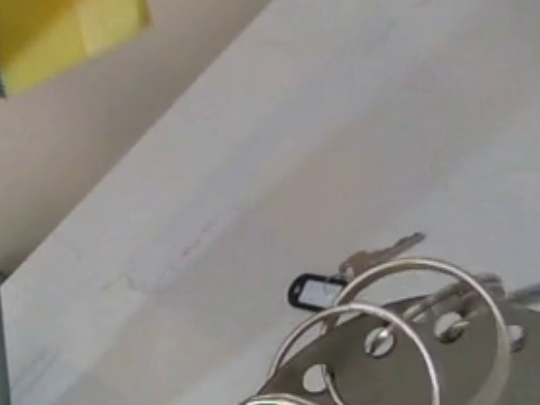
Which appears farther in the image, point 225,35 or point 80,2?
point 225,35

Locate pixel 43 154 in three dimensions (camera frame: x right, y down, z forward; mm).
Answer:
(-229, -49, 752)

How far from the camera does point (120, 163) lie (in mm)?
721

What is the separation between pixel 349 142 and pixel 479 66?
0.303ft

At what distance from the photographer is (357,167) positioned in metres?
0.488

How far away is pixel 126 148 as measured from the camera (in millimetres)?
783

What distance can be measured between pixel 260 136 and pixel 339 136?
85 millimetres

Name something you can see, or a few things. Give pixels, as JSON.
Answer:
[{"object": "key", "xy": [362, 262]}]

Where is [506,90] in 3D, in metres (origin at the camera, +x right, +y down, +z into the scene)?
(0.132, -0.063, 0.443)

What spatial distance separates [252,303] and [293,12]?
0.301m

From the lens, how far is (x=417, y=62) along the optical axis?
0.511 metres

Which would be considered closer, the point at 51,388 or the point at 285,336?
the point at 285,336

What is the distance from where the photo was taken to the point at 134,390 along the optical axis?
0.500m

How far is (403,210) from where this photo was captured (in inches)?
17.27

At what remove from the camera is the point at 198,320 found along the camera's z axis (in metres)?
0.499

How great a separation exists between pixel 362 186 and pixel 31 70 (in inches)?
12.47

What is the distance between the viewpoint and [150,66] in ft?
2.473

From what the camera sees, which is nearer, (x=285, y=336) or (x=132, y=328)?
(x=285, y=336)
